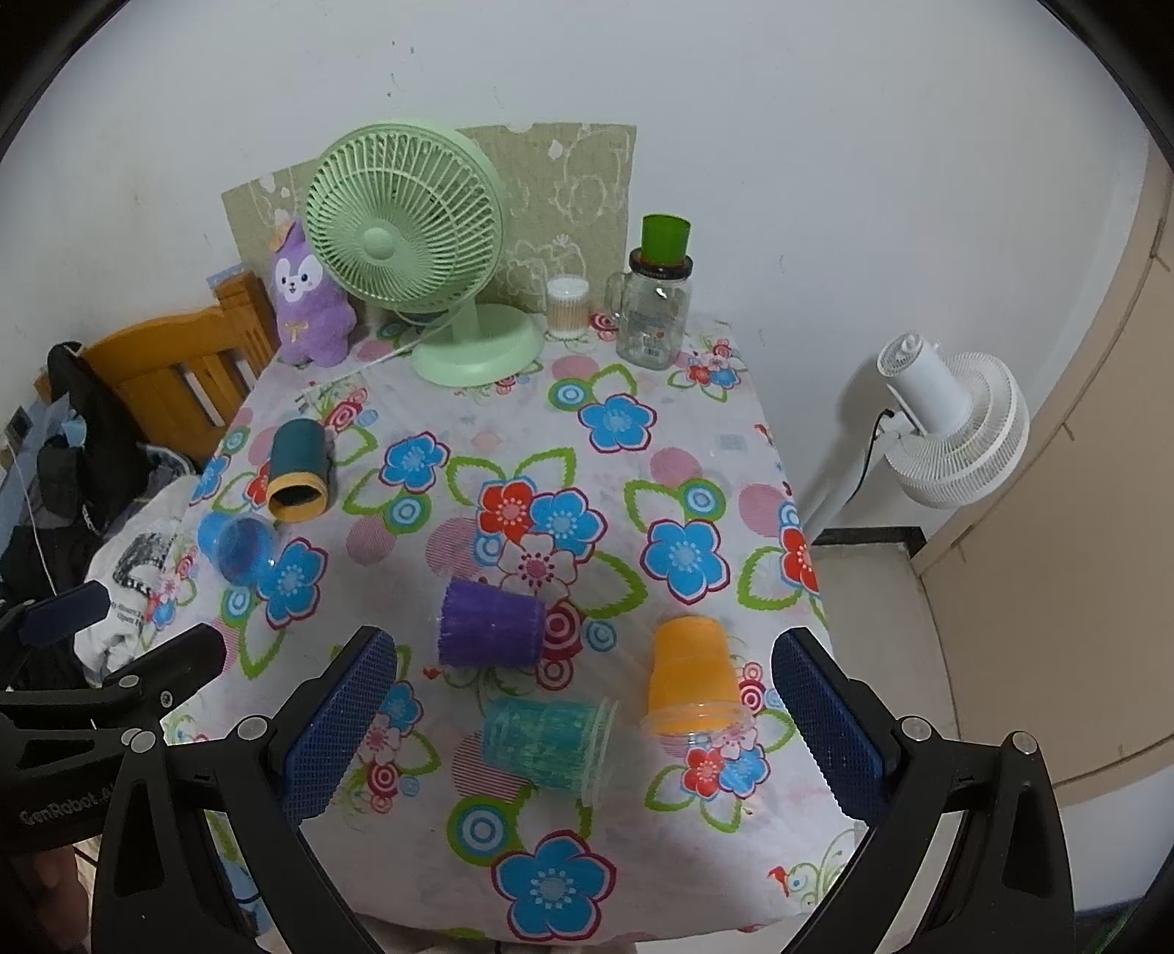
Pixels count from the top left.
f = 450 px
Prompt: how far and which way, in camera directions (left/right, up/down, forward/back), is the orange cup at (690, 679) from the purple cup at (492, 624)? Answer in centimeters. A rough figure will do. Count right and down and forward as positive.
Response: (13, 3, -2)

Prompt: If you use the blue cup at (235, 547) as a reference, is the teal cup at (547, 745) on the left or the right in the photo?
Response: right

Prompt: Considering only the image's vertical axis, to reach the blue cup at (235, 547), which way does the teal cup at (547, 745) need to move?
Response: up

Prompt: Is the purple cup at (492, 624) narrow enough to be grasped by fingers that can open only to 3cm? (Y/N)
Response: N

